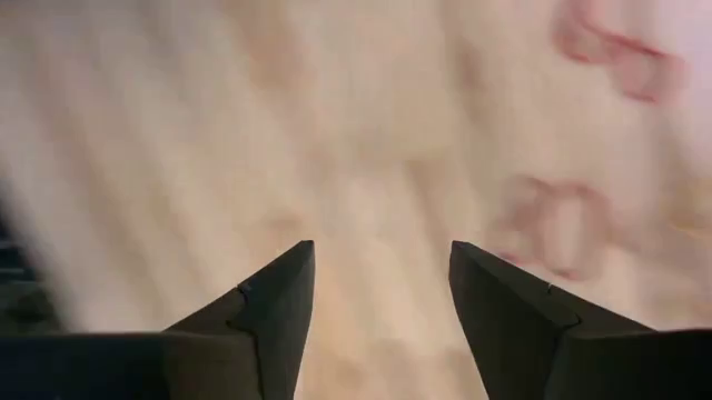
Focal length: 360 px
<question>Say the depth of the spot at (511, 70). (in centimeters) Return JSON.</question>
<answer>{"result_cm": 24}</answer>
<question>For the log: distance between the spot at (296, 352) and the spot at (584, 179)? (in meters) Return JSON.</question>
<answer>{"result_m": 0.25}</answer>
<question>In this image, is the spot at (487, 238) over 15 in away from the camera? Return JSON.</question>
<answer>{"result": false}</answer>
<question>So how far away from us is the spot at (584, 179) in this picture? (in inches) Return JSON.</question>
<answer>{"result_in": 10}</answer>
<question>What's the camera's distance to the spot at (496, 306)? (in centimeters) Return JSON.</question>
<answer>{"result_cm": 8}</answer>
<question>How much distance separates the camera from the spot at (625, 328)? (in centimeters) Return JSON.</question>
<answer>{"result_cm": 6}</answer>
